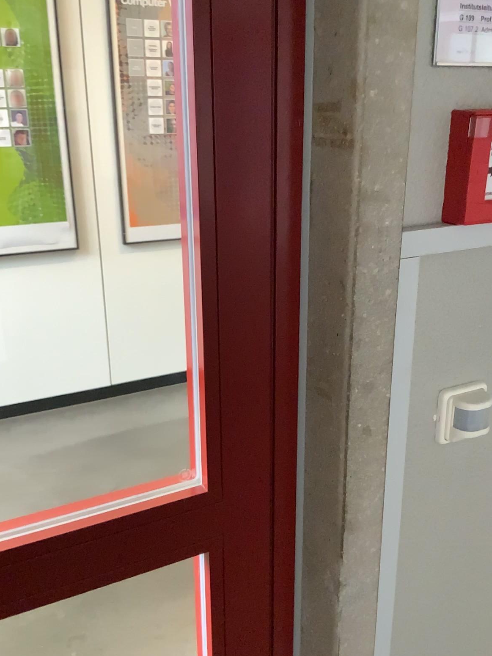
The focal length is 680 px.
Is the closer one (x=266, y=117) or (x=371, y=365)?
(x=266, y=117)

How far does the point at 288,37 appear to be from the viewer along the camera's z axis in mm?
746

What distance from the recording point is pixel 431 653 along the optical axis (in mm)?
1137

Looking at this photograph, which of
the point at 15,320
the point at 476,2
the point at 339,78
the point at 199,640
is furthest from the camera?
the point at 15,320

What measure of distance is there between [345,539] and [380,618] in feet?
0.70

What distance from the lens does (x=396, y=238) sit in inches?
32.3

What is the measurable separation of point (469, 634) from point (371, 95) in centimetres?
94

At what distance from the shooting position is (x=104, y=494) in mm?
882

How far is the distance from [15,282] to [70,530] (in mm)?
2618

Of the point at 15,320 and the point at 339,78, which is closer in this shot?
the point at 339,78

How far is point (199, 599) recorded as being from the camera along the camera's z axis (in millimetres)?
960

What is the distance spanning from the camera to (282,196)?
2.61 ft

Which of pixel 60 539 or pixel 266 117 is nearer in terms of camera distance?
pixel 266 117

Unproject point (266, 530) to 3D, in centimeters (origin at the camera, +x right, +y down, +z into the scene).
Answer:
(3, 27, 92)

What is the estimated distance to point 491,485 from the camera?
1.07m

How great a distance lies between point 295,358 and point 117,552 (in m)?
0.33

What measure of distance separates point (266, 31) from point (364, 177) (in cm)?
19

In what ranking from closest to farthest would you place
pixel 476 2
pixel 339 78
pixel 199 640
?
1. pixel 339 78
2. pixel 476 2
3. pixel 199 640

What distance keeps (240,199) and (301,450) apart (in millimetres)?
350

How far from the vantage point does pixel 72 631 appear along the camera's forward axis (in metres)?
2.13

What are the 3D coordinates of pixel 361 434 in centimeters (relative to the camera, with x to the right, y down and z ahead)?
(15, 14, 89)

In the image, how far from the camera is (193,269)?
2.53 ft

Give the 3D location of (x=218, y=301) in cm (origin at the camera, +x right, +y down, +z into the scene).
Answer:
(-3, -3, 80)
